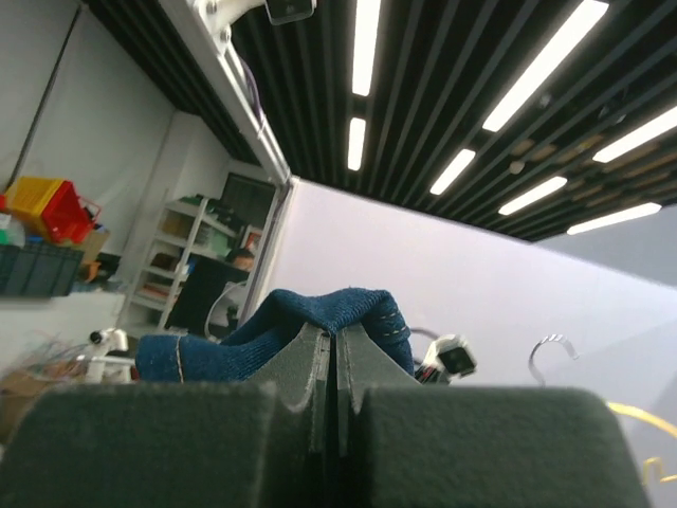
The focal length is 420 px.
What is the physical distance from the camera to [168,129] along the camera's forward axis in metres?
4.240

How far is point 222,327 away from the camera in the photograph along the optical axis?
3.482ft

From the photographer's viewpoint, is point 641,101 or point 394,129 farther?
point 394,129

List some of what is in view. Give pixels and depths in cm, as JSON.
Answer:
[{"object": "skirt", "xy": [318, 311], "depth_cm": 12.3}]

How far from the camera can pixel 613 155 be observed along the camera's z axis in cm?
257.8

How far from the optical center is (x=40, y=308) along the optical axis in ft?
9.068

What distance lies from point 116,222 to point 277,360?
430.8 cm

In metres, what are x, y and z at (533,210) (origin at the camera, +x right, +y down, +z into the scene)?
(1.847, -0.462, 3.921)

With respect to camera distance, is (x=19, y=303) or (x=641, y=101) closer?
(x=641, y=101)

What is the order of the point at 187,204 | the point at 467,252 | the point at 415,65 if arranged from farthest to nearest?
the point at 187,204
the point at 415,65
the point at 467,252

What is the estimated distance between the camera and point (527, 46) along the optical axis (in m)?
2.035

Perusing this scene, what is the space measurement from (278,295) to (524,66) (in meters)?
2.368

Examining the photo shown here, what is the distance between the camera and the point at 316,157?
436.6 centimetres

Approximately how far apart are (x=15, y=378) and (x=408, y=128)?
320.0 centimetres

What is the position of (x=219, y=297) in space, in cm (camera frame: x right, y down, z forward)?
(-30.7, 10.1, 106.9)

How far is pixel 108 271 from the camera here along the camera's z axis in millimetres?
3708

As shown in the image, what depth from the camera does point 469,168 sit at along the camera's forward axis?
11.596 feet

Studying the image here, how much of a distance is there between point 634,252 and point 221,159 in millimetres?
4592
